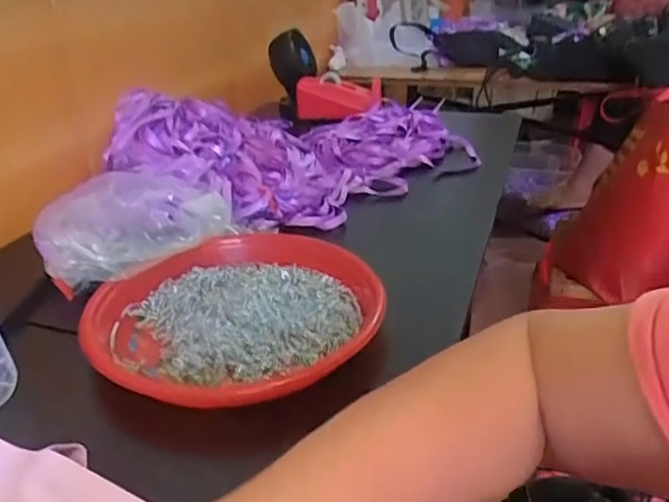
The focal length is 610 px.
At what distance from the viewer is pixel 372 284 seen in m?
0.527

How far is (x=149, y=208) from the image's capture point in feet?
2.003

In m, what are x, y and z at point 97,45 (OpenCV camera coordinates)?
(-0.398, -0.346, 1.032)

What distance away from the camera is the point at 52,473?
350mm

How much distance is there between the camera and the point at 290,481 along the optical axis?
294mm

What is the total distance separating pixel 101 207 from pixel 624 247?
33.93 inches

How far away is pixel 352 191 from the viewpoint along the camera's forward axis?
0.753 metres

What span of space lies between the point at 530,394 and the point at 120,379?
273mm

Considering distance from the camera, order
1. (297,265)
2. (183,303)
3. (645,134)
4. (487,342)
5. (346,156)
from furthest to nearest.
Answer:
(645,134) > (346,156) > (297,265) > (183,303) > (487,342)

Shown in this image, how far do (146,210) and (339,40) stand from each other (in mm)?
1081

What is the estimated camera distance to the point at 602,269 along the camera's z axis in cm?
108.5

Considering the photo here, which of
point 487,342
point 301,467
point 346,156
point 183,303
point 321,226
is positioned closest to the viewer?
point 301,467

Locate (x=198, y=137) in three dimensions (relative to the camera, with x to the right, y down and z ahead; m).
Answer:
(-0.175, -0.146, 0.788)

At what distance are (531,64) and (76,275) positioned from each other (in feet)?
3.870

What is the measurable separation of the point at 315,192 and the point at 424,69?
93.1 cm

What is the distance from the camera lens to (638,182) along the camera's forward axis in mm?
998

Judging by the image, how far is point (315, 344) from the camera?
0.479 metres

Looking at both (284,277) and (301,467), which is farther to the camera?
(284,277)

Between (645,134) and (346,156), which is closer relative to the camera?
(346,156)

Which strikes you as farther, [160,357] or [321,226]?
[321,226]

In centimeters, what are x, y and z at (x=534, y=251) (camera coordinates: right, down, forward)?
(64.2, 0.1, 197.2)

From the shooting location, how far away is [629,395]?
27.8 cm

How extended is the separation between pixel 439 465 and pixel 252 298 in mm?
236
